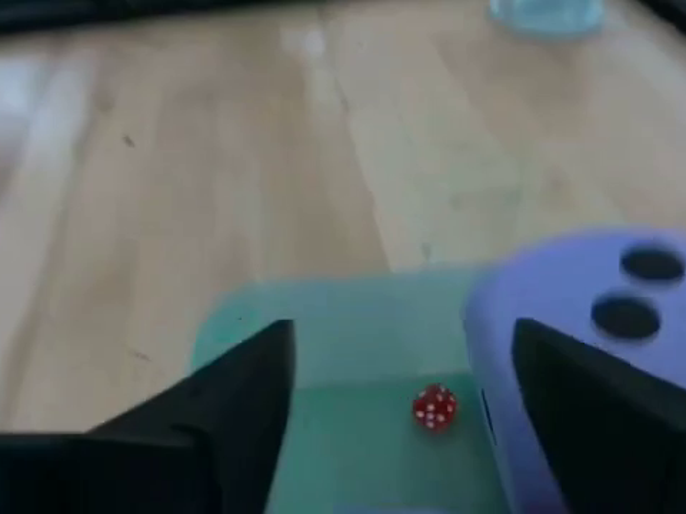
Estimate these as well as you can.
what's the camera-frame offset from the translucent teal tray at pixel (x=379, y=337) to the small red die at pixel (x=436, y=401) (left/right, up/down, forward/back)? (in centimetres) Right: 2.3 cm, down: 2.3 cm, back: 2.3 cm.
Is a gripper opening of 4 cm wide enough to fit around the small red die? Yes.
